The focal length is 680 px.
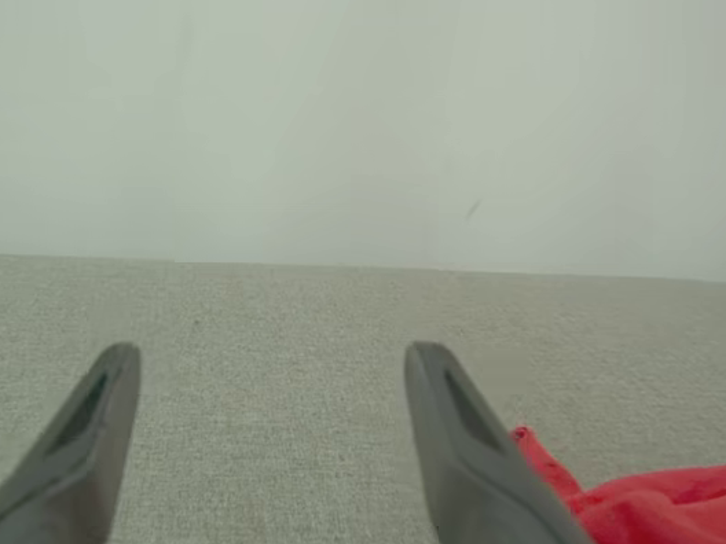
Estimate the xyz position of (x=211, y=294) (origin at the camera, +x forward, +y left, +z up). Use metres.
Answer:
(0.357, 0.083, -0.012)

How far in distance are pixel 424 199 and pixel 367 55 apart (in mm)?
131

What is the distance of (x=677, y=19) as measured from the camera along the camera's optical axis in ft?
1.894

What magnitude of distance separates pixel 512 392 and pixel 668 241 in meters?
0.422

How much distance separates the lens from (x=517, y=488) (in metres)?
0.077

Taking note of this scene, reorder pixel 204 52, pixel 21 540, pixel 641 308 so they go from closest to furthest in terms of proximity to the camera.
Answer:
pixel 21 540
pixel 641 308
pixel 204 52

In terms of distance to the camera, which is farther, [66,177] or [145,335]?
[66,177]

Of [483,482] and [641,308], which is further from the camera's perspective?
[641,308]

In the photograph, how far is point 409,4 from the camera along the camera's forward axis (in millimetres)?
523

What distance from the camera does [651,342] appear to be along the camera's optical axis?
374 mm

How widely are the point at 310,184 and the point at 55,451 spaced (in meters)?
0.496

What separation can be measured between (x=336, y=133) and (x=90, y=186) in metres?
0.203

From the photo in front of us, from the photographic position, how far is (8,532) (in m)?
0.066

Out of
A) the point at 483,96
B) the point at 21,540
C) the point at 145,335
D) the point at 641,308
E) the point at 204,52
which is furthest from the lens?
the point at 483,96

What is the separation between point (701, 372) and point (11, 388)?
0.318 meters

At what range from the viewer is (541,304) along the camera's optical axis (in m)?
0.405

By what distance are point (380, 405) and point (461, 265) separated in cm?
36.2

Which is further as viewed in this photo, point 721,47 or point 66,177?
point 721,47

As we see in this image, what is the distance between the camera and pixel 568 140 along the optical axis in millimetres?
600

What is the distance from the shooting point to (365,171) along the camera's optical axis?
570 millimetres

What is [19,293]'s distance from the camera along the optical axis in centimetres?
33.6

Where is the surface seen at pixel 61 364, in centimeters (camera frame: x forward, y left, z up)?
(27.7, 13.2, -4.0)

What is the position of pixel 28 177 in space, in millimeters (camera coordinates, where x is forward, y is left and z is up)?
(508, 268, 76)
